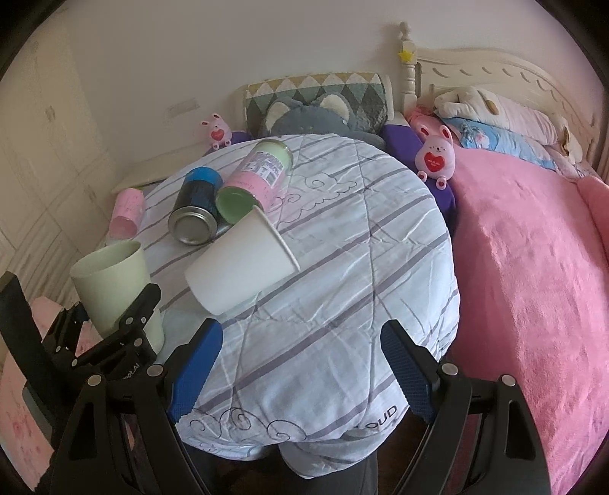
Against the white paper cup near <250, 258>, in depth from the camera, the pink cup near <129, 205> is farther.
In the photo, the pink cup near <129, 205> appears, relative to the white paper cup near <250, 258>, more to the left.
Compared with the pink can near <254, 184>, the pink cup near <129, 205> sits to the left in the photo.
